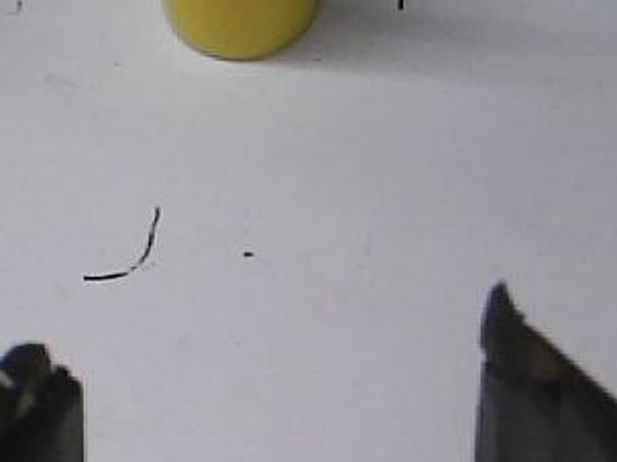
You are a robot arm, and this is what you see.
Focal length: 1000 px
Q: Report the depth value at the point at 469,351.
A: Somewhere near 34.1 cm.
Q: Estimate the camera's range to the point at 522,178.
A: That's 37.3 cm.
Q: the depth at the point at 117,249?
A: 34.8 cm, roughly.
